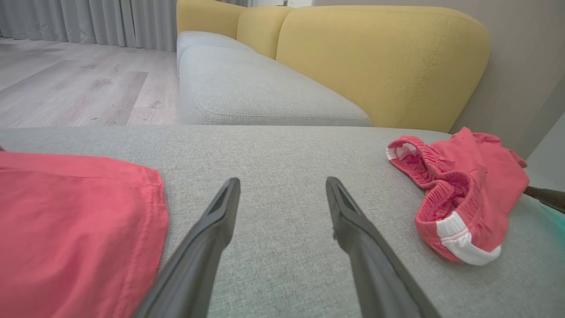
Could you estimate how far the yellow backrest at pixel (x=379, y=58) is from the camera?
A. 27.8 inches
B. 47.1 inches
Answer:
A. 27.8 inches
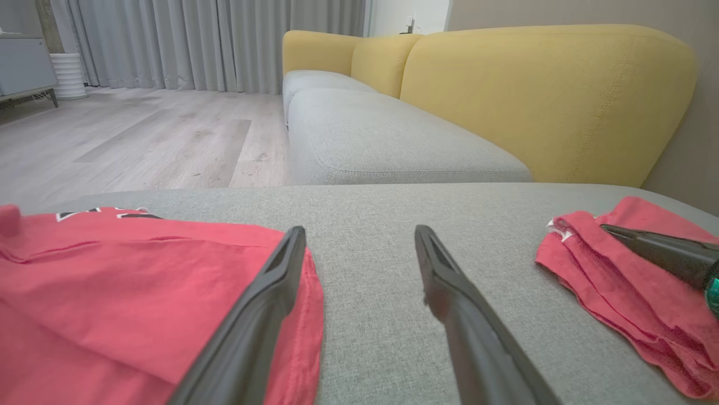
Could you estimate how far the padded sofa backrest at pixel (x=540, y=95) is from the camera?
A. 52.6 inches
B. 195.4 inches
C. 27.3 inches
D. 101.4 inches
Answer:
C. 27.3 inches
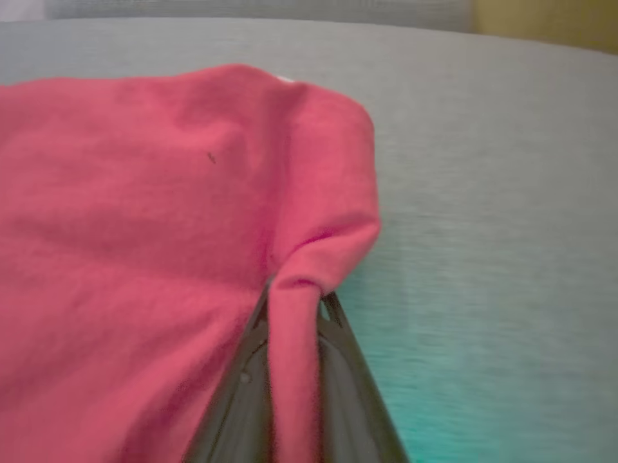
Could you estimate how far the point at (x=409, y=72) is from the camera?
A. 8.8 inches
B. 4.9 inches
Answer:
A. 8.8 inches
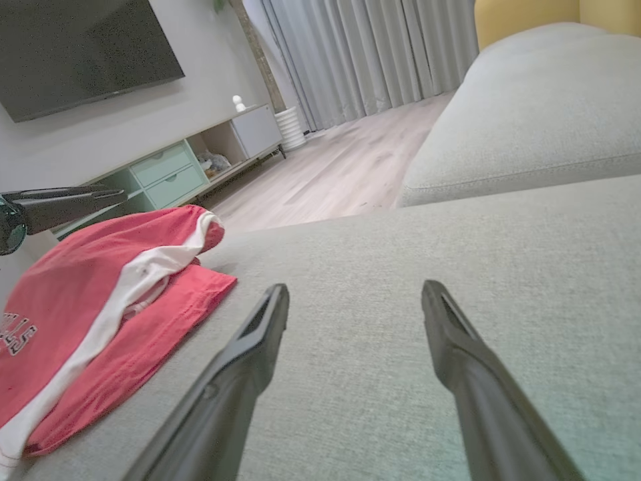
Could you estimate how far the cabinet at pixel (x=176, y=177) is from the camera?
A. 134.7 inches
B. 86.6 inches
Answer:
B. 86.6 inches
